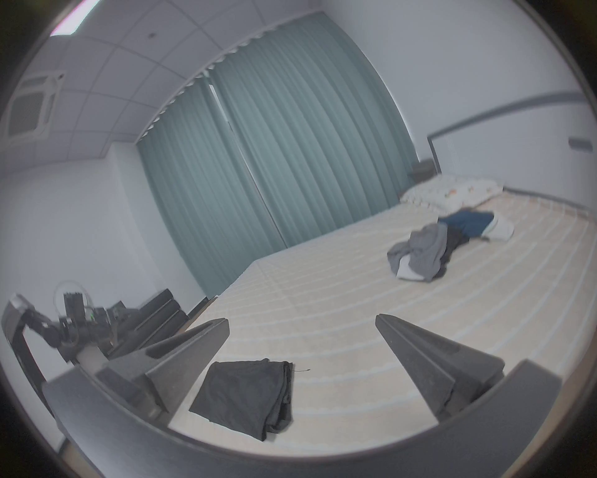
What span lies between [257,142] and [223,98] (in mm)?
745

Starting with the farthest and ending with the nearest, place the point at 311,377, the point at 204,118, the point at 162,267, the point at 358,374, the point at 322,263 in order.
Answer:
the point at 162,267 → the point at 204,118 → the point at 322,263 → the point at 311,377 → the point at 358,374

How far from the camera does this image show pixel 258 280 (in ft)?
3.496

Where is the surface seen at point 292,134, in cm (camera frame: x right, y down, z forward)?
(-5.7, -104.2, 145.1)

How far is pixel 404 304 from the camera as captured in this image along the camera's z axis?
387 millimetres

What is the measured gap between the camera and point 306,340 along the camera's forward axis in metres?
0.437

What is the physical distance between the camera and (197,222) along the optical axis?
192.0 cm

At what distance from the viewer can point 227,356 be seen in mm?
479

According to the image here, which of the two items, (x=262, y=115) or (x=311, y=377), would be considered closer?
(x=311, y=377)

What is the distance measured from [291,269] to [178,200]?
76.50 inches

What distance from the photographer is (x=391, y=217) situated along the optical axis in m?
1.039

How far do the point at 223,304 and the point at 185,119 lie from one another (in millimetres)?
2223

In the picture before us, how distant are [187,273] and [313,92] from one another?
9.349ft

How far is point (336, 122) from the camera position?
1.356m

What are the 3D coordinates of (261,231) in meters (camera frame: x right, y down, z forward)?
(-0.421, -0.084, 1.828)

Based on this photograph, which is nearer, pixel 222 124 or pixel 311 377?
pixel 311 377

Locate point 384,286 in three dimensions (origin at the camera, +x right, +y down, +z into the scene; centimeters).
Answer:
(29.3, 16.0, 49.9)

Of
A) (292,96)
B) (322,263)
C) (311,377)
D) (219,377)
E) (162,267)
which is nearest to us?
(311,377)

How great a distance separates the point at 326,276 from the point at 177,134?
2443 millimetres

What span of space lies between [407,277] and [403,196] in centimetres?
106.8

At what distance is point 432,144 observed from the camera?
1001 mm

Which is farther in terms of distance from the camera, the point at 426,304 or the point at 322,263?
the point at 322,263

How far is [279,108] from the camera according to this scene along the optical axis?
1.372 meters
